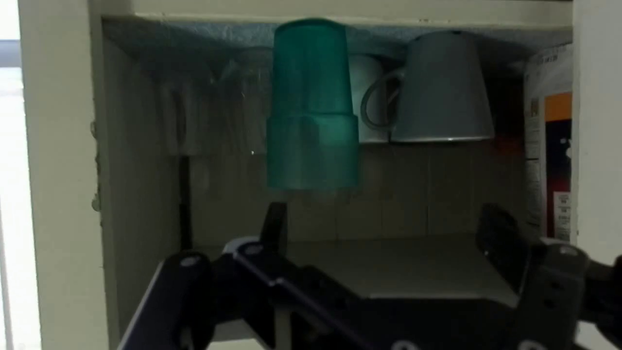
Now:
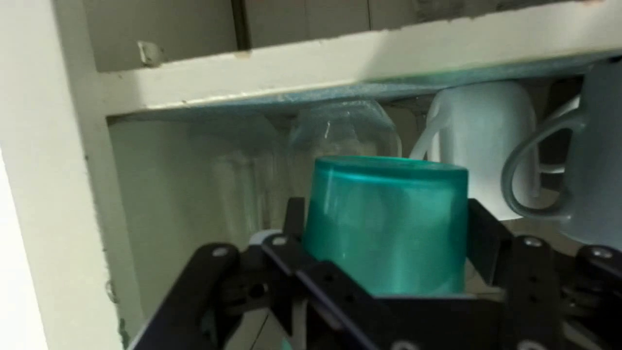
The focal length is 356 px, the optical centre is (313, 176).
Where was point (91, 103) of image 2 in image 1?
[94, 2]
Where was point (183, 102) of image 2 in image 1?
[162, 14]
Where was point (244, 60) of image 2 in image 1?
out of view
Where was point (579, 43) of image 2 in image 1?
[394, 15]
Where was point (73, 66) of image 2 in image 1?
out of view
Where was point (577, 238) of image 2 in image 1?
[399, 139]
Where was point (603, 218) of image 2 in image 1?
[411, 123]
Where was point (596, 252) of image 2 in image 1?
on the gripper
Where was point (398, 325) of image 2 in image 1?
on the gripper
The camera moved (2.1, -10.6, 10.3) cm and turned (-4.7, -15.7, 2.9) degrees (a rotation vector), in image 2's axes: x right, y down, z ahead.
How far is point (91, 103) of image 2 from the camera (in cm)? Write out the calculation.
Same point in image 1: (94, 2)
Lens distortion: small
Without the rotation = (94, 2) rotated by (4.7, 15.7, -2.9) degrees = (198, -4)
Shift in x = 198 − 91 = 107 px
Pixels from centre = 198 − 313 = -115 px
Depth = (focal length × move right − pixels from centre × move ahead) ÷ shift = (356 × 2.1 − (-115) × 10.3) ÷ 107 = (747.6 − (-1184.5)) ÷ 107 = 1932.1 ÷ 107 = 18.1 cm
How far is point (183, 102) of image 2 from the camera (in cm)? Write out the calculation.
Same point in image 1: (162, 14)
Lens distortion: small
Without the rotation = (162, 14) rotated by (4.7, 15.7, -2.9) degrees = (256, -3)
Shift in y = -3 − 102 = -105 px
Pixels from centre = -3 − 176 = -179 px
Depth = (focal length × move down − pixels from centre × move ahead) ÷ shift = (356 × (-10.6) − (-179) × 10.3) ÷ (-105) = (-3773.6 − (-1843.7)) ÷ (-105) = -1929.9 ÷ (-105) = 18.4 cm
